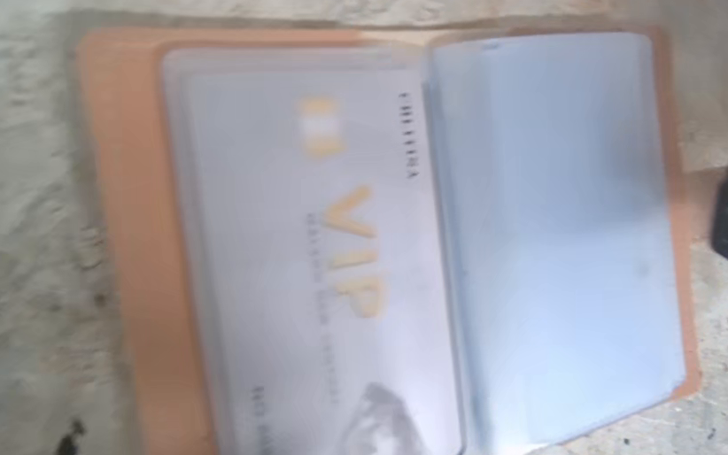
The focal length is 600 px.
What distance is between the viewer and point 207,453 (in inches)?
4.60

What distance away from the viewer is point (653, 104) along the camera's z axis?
0.167 metres

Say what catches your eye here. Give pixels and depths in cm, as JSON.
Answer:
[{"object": "pale VIP credit card", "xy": [319, 284], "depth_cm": 12.4}, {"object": "whitish-blue credit card", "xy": [563, 237], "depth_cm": 15.0}, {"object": "tan-pink card holder", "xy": [131, 246], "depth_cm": 11.3}]

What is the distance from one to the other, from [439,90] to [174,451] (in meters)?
0.092

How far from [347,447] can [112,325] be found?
5.3 centimetres

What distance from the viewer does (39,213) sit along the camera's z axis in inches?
4.30

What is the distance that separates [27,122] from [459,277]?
0.093 meters

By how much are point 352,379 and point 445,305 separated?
2.8cm

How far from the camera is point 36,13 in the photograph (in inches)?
4.32

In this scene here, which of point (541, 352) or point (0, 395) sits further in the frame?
point (541, 352)

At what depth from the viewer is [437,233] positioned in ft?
0.452

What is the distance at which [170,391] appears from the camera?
115mm

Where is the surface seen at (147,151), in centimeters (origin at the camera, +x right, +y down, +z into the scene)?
(-4.1, -1.3, 11.5)

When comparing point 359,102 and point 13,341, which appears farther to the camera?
point 359,102

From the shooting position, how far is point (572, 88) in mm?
152

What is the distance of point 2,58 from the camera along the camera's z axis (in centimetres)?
10.7

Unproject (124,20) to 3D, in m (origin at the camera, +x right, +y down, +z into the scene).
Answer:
(-0.045, -0.036, 0.116)
